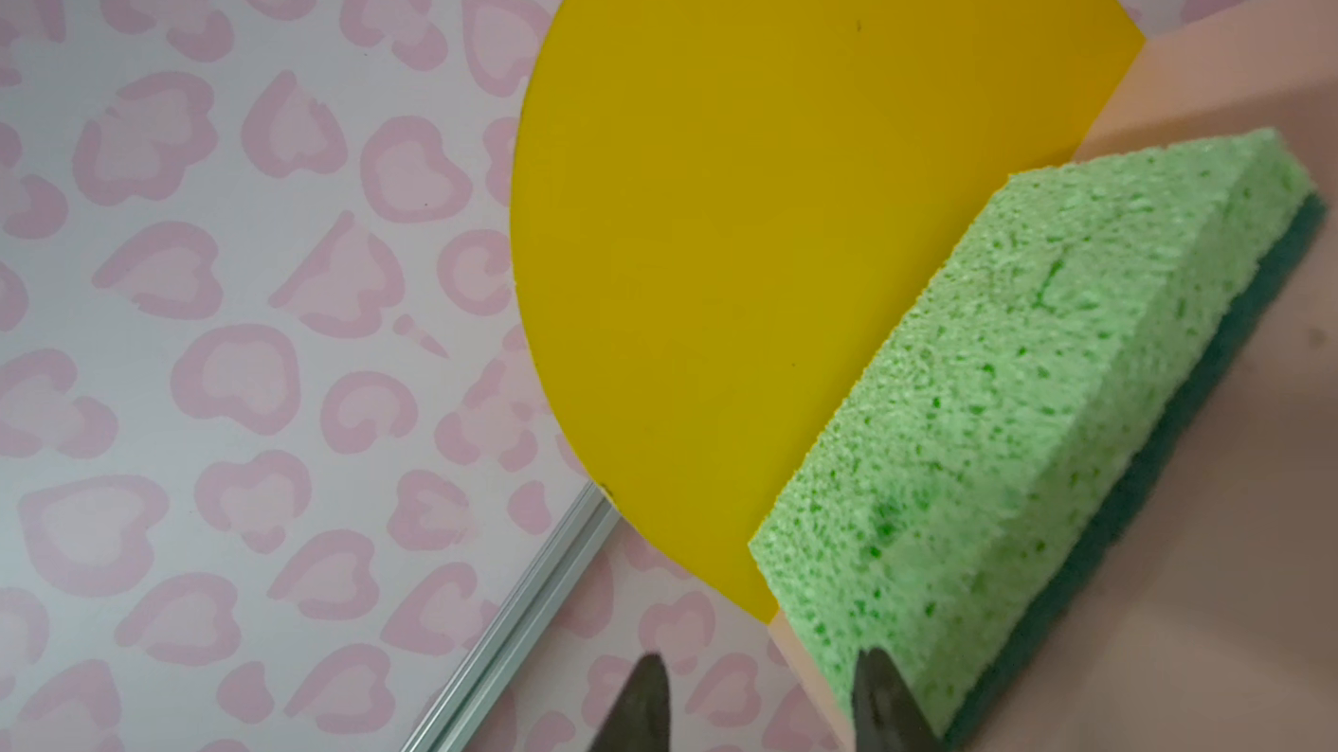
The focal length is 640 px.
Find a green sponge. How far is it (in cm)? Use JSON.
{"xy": [1031, 389], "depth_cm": 11.5}
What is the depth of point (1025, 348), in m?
0.122
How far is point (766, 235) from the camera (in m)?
0.163
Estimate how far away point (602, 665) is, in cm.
50.2
